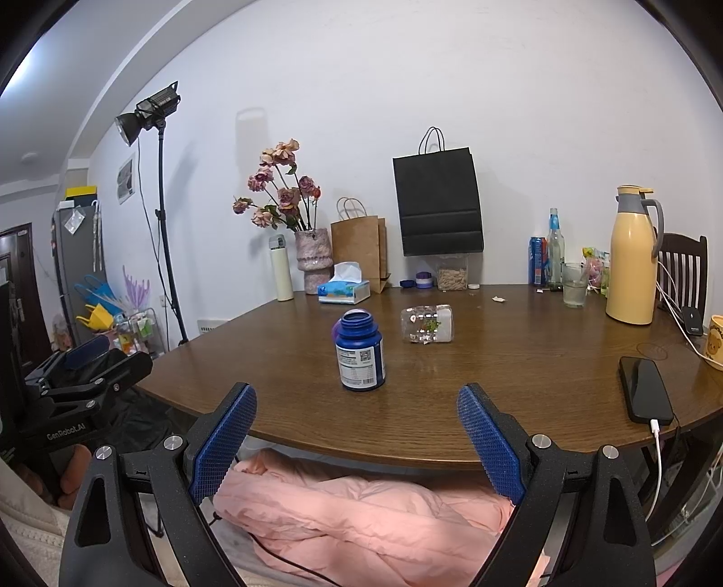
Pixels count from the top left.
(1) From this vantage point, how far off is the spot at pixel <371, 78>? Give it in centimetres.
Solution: 80.9cm
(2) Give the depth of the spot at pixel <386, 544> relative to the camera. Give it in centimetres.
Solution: 18.8cm
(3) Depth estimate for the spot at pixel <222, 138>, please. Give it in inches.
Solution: 43.3in
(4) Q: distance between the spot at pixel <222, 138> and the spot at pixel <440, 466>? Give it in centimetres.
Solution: 154.6cm
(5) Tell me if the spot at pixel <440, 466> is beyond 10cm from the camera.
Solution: yes
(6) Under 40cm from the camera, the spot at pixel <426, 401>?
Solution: yes
